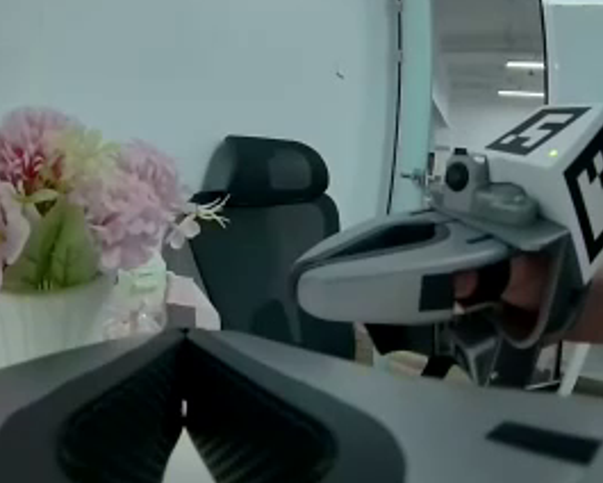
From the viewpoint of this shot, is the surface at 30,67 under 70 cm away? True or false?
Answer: true
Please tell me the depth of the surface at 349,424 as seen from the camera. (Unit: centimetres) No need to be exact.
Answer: Close to 7 cm.
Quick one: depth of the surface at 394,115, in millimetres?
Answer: About 2183 mm.
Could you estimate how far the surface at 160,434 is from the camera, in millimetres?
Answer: Its depth is about 94 mm.
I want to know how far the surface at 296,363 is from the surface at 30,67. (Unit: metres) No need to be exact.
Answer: I get 0.53 m.
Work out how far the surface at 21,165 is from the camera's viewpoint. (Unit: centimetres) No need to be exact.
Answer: Approximately 10 cm.
